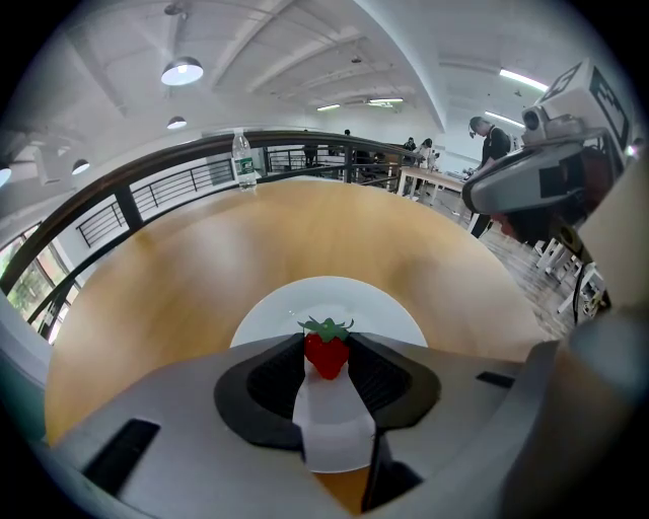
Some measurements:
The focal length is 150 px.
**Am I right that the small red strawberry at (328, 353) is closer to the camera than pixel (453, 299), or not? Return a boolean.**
true

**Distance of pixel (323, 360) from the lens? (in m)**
It's 0.095 metres away.

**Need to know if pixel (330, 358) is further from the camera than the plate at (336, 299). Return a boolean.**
false

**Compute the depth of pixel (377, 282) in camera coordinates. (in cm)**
It's roughly 16.7 centimetres from the lens.

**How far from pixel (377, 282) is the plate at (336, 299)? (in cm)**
Roughly 5.5 centimetres in a straight line.

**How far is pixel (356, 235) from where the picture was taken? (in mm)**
It's roughly 247 millimetres from the lens.

